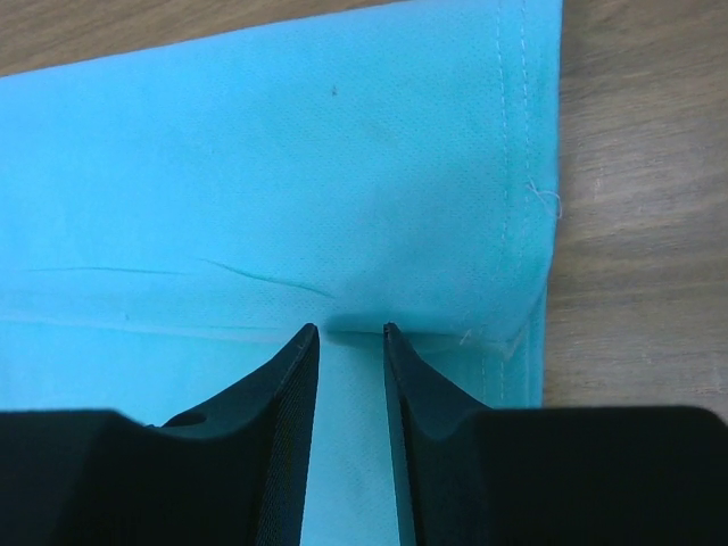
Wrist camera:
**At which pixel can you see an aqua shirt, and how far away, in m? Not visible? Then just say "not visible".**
column 341, row 171, 0.155 meters

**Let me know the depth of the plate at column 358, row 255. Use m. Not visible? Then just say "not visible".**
not visible

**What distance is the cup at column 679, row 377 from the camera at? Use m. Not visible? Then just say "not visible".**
not visible

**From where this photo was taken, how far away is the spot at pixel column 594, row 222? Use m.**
0.138

